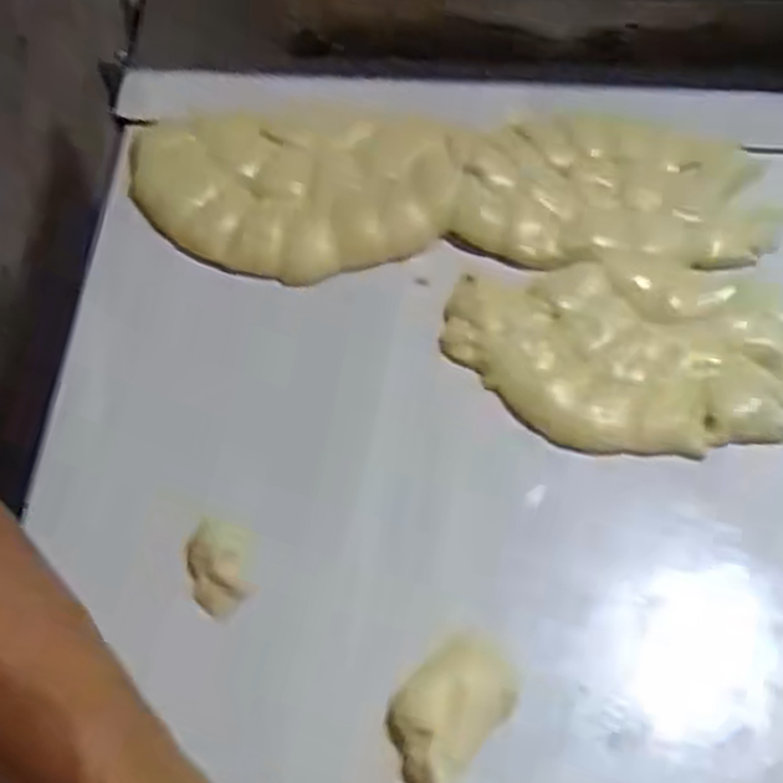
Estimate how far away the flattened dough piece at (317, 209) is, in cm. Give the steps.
Endpoints: (129, 188), (460, 188)
Physical size ≈ 21.7 cm
Size in the image = 460 − 129 = 331 px
Focal length ≈ 950 px
Distance = focal length × physical size / size in the image = 950 × 21.7 / 331 = 62.3 cm
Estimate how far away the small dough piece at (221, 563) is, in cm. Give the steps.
Endpoints: (217, 520), (217, 619)
Physical size ≈ 5.1 cm
Size in the image = 619 − 520 = 99 px
Distance = focal length × physical size / size in the image = 950 × 5.1 / 99 = 48.9 cm
